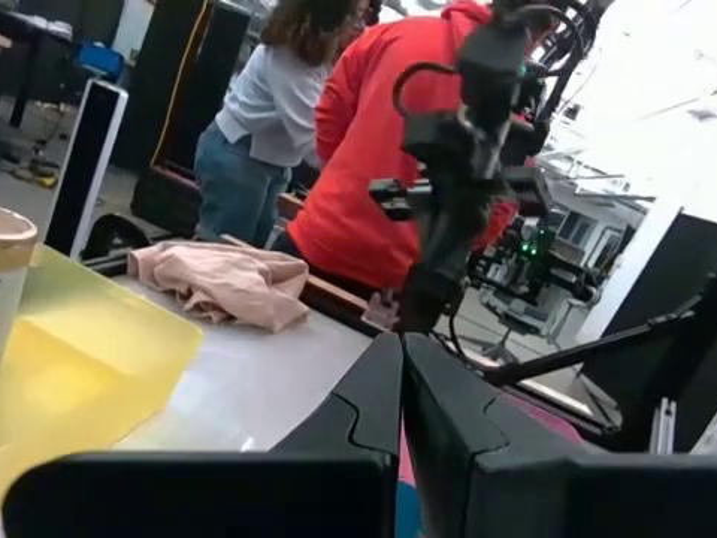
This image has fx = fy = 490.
Prompt: Guess how far the point at x=174, y=171 is from the lens. No need to be exact.
Response: 3379 mm.

Prompt: Out of the point at x=135, y=206 and the point at x=508, y=84, which is closer in?
Response: The point at x=508, y=84.

Prompt: From where this photo was taken, how far away is the point at x=165, y=118? No need to be exact.
Response: 3454 mm.

Prompt: Need the farther of the point at x=448, y=472 and the point at x=150, y=417 from the camera.
Response: The point at x=150, y=417.

